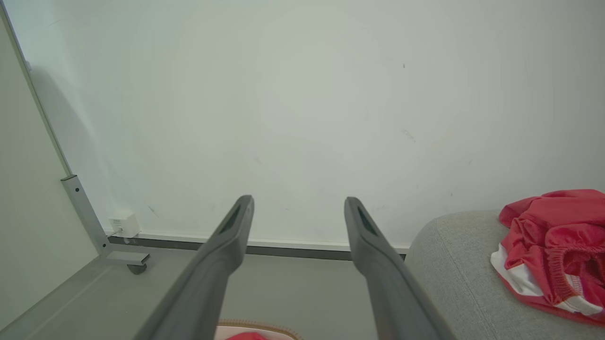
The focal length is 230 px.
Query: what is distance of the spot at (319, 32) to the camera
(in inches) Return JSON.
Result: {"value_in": 21.3}
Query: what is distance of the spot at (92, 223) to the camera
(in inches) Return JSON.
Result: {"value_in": 30.5}
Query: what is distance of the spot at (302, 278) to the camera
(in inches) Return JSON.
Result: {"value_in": 29.8}
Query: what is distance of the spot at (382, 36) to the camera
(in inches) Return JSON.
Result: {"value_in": 20.5}
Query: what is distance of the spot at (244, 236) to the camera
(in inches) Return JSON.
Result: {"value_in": 3.6}
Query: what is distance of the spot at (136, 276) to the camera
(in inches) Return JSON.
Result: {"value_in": 32.5}
